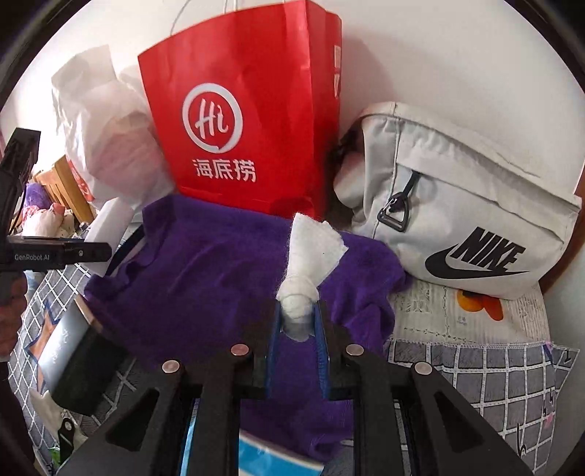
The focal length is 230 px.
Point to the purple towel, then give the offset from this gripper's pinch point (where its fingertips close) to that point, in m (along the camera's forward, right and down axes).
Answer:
[204,278], offset (0.116, -0.108, -0.003)

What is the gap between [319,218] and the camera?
0.279 m

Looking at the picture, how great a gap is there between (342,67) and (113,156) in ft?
1.130

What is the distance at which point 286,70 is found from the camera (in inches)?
5.82

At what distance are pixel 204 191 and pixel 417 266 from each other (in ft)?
0.947

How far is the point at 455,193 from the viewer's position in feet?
0.543

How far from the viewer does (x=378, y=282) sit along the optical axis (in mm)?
200

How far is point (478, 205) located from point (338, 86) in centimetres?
20.7

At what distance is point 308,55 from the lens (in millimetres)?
135

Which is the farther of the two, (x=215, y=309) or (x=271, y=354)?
(x=215, y=309)

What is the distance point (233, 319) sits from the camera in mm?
209

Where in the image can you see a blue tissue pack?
(271, 454)

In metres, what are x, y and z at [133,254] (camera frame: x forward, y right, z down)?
(0.265, -0.238, 0.008)

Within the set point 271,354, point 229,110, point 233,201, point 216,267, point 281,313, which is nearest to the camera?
point 271,354

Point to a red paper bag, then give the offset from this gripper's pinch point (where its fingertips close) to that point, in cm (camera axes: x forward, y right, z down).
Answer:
(241, 110), offset (5.7, -5.6, -17.3)

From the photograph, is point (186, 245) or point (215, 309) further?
point (186, 245)

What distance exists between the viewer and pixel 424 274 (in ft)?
0.739

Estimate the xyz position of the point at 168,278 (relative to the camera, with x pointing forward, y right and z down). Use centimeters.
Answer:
(24.6, -16.0, 3.6)

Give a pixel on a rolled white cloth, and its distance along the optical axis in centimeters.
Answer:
(307,264), 14.2 centimeters

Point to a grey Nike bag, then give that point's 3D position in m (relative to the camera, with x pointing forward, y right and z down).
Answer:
(467,212), at (0.165, 0.160, -0.035)

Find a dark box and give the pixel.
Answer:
(80, 366)

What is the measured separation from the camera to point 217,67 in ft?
0.507

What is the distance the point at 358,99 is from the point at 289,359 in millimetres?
314
